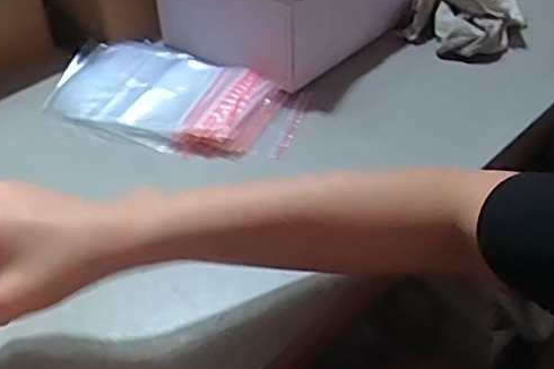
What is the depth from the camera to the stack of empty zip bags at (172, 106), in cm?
67.3
